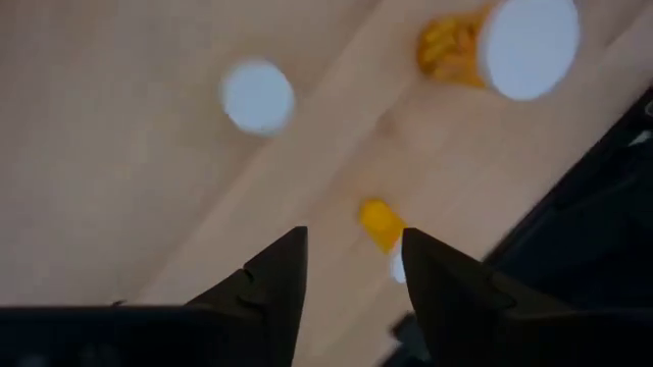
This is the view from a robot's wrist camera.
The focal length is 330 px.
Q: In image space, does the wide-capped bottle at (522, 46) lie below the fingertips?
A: No.
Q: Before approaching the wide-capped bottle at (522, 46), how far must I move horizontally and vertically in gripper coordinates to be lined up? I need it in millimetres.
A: Move the gripper 75 millimetres to the right and 64 millimetres up.
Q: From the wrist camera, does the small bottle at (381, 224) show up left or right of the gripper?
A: My answer: right.
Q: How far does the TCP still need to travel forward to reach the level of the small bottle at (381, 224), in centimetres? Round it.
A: The small bottle at (381, 224): 10 centimetres.
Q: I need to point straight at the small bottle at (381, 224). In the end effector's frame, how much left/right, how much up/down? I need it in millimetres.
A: To center the small bottle at (381, 224) on the tool axis, the gripper moves 23 millimetres to the right and 40 millimetres down.
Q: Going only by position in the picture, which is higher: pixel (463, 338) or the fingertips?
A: The fingertips are higher in the picture.
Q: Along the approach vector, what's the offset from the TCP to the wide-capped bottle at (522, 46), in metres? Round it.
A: Close to 0.06 metres.
